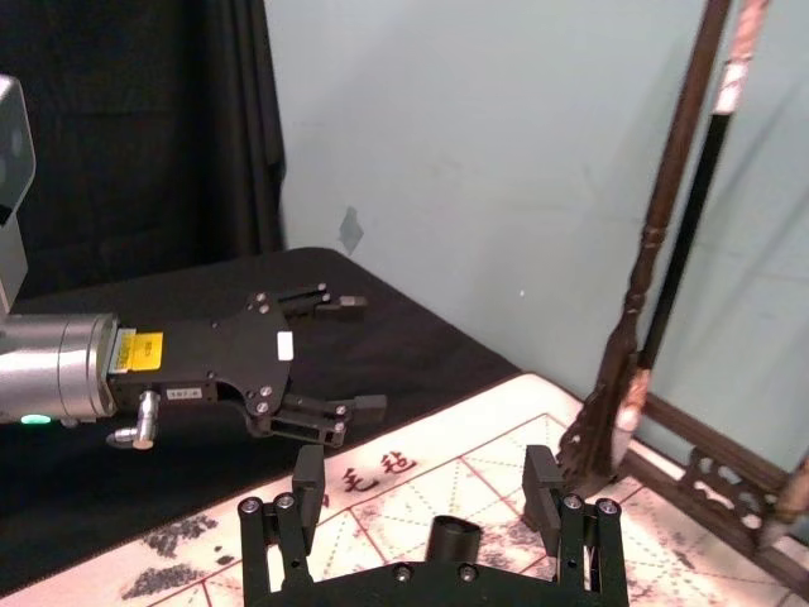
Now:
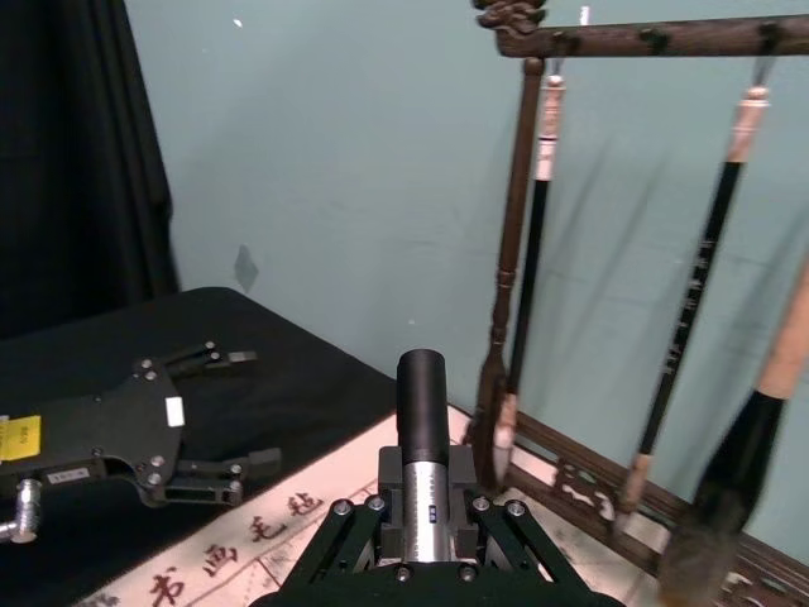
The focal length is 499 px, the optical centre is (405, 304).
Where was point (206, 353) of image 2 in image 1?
[318, 294]
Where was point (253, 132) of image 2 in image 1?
[371, 89]
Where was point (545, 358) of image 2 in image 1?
[676, 341]
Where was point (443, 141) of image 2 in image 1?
[579, 93]
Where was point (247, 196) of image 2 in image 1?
[359, 156]
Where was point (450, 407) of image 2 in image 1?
[558, 387]
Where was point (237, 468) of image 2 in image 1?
[342, 410]
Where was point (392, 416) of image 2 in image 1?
[493, 388]
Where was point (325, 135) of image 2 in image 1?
[447, 91]
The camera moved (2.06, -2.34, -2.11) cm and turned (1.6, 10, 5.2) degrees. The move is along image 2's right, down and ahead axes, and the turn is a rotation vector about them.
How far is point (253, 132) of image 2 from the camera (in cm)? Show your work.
Match in image 1: (371, 89)
Lens distortion: small
Without the rotation = (371, 89) rotated by (-1.6, -10, -5.2) degrees = (263, 107)
Shift in y = 107 - 132 = -25 px
Pixels from centre = 107 - 304 = -197 px
Depth = (focal length * move down - pixels from centre * move ahead) / shift = (499 * (-2.34) - (-197) * (-2.11)) / (-25) = (-1167.66 - 415.67) / (-25) = -1583.33 / (-25) = 63.3 cm
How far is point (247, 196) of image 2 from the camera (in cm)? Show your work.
Match in image 1: (359, 156)
Lens distortion: small
Without the rotation = (359, 156) rotated by (-1.6, -10, -5.2) degrees = (256, 175)
Shift in y = 175 - 196 = -21 px
Pixels from centre = 175 - 304 = -129 px
Depth = (focal length * move down - pixels from centre * move ahead) / shift = (499 * (-2.34) - (-129) * (-2.11)) / (-21) = (-1167.66 - 272.19) / (-21) = -1439.85 / (-21) = 68.6 cm
